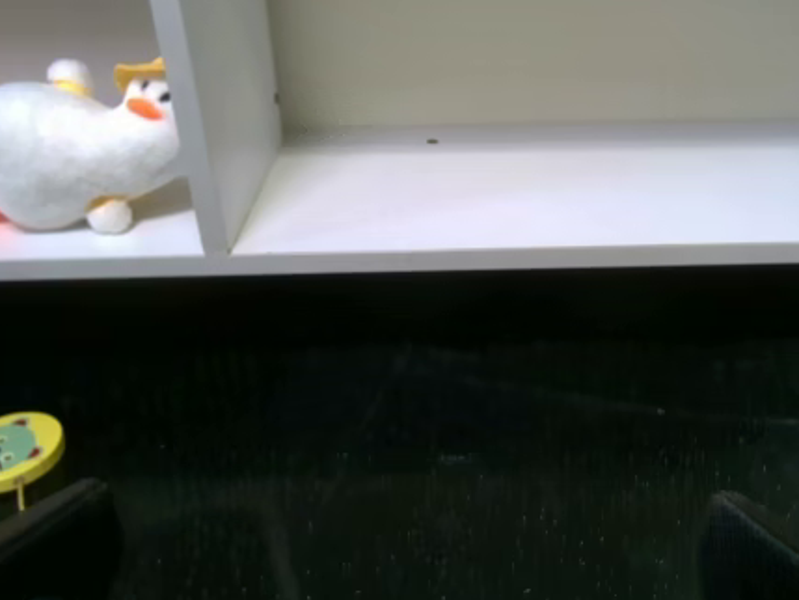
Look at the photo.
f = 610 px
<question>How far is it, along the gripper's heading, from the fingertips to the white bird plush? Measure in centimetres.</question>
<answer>23.5 centimetres</answer>
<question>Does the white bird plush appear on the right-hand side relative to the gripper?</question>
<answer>no</answer>
